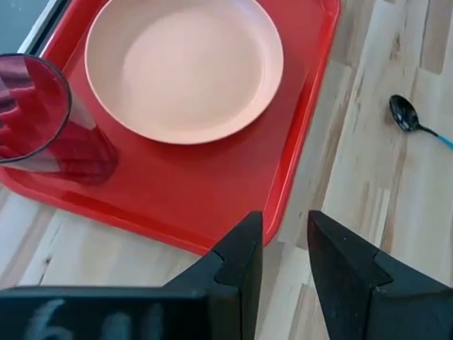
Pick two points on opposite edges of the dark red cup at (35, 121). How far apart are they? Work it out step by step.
Physical size ≈ 8.9 cm
Opposite edges: (26, 170), (48, 63)
Apparent size = sqrt((48 - 26)^2 + (170 - 63)^2) = 109 px
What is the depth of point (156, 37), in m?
0.428
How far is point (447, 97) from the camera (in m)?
0.474
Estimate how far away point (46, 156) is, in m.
0.246
